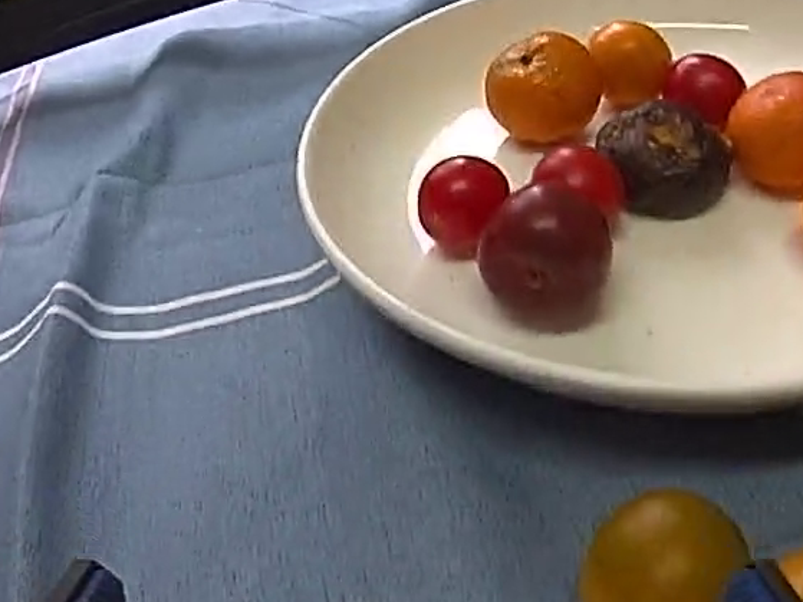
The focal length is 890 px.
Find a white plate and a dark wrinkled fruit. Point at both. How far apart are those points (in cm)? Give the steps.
White plate: pixel (717, 309), depth ≈ 25.5 cm
Dark wrinkled fruit: pixel (668, 160), depth ≈ 27.6 cm
Difference in the image plane ≈ 5.0 cm
Depth difference = 27.6 - 25.5 = 2.1 cm
Total distance = √(difference in the image plane² + depth difference²) = √(5.0² + 2.1²) = 5.4 cm
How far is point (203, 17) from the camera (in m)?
0.472
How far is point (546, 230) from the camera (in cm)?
23.9
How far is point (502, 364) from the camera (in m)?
0.212
